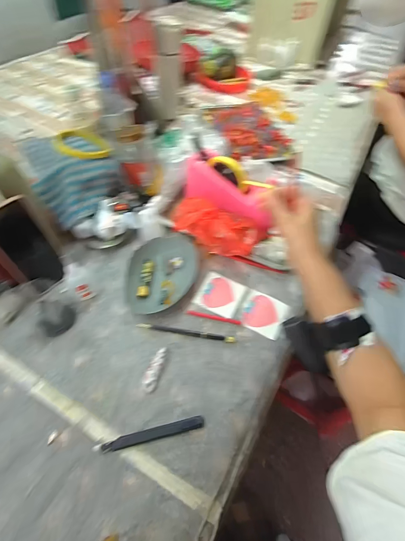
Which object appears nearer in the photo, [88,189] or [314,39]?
[88,189]

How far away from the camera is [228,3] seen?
1.499 m

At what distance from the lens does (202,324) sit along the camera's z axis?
1.552 feet

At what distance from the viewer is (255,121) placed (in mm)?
765

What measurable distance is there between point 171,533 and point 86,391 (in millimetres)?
205

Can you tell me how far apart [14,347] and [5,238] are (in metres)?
0.201

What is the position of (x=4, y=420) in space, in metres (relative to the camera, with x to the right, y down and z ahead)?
(-0.273, 0.207, 0.386)

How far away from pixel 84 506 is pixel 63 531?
0.093 ft

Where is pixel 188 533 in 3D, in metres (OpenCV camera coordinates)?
(-0.016, 0.309, 0.329)

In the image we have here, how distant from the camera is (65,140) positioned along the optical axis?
516mm

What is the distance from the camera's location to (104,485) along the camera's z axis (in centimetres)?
35.2

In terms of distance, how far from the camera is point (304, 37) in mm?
1046

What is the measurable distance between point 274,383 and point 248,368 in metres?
0.049

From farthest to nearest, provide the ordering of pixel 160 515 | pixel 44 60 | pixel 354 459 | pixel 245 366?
pixel 44 60
pixel 245 366
pixel 160 515
pixel 354 459

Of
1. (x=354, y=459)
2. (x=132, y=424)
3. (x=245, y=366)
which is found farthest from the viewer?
(x=245, y=366)

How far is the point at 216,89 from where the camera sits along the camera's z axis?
95.6 centimetres

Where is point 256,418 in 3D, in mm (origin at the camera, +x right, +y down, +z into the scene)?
(79, 215, 407)

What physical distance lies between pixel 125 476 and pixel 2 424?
0.185 metres

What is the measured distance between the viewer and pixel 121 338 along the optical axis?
1.494 feet

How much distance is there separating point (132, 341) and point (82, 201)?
0.283m

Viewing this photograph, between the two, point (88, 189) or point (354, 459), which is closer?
point (354, 459)

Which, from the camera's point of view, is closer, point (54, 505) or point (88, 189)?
point (54, 505)

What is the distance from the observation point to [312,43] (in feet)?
3.445
